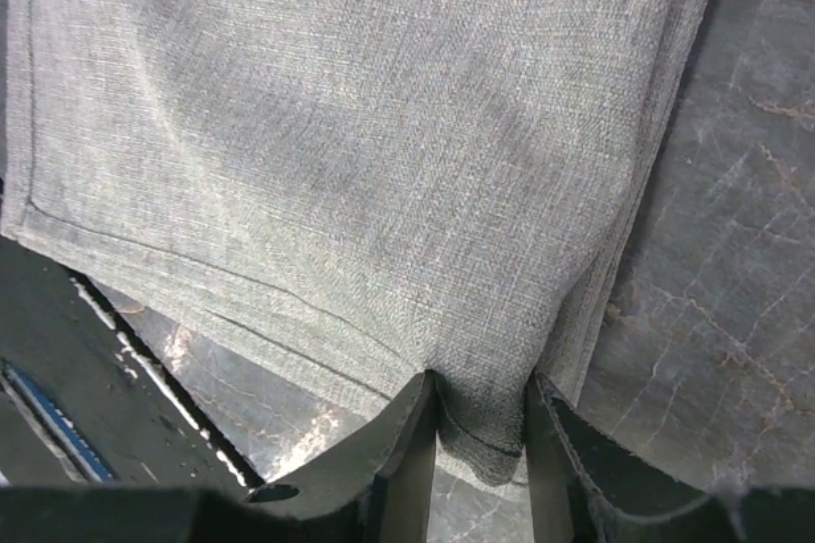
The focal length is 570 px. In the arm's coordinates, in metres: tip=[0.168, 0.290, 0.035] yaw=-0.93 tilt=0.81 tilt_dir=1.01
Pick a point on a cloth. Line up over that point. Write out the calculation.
Cloth: pixel (342, 172)
Going straight down, the gripper lands at: (480, 383)
Offset right in the picture ≈ -0.048 m
Offset up in the picture ≈ 0.056 m
Picture right, in the arm's axes = (cos(yaw), sin(yaw)) = (cos(-0.93), sin(-0.93)) = (0.598, -0.802)
Picture up, in the arm's axes = (-sin(yaw), cos(yaw)) = (0.802, 0.598)
Move = offset right × picture right + offset up × picture up = -0.048 × (0.598, -0.802) + 0.056 × (0.802, 0.598) = (0.016, 0.072) m
Goal = tip + move = (0.168, 0.290) + (0.016, 0.072) = (0.184, 0.362) m
Distance to move = √(0.016² + 0.072²) = 0.074 m
Lined up already (within 0.02 m)? 0.074 ≥ 0.02, so no
